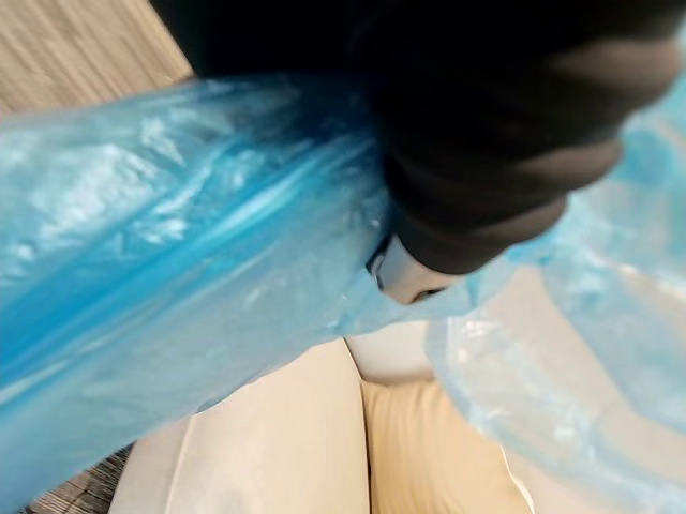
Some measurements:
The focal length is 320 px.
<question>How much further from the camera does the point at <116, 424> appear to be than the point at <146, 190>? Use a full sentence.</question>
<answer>The point at <116, 424> is farther from the camera than the point at <146, 190> by 3.0 centimetres.</answer>
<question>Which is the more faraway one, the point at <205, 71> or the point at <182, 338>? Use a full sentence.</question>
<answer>For the point at <205, 71> versus the point at <182, 338>, the deeper object is the point at <205, 71>.</answer>
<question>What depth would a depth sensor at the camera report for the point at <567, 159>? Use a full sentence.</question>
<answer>Measured from the camera, the point at <567, 159> is 7.7 centimetres away.</answer>
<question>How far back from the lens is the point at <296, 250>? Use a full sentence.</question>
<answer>The estimated depth of the point at <296, 250> from the camera is 10.8 centimetres.</answer>
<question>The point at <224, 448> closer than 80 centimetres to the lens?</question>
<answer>Yes.</answer>
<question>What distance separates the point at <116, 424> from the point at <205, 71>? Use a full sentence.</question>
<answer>The estimated distance from the point at <205, 71> to the point at <116, 424> is 13.5 centimetres.</answer>
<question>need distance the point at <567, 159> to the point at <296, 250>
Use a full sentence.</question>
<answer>The point at <567, 159> and the point at <296, 250> are 7.9 centimetres apart.</answer>
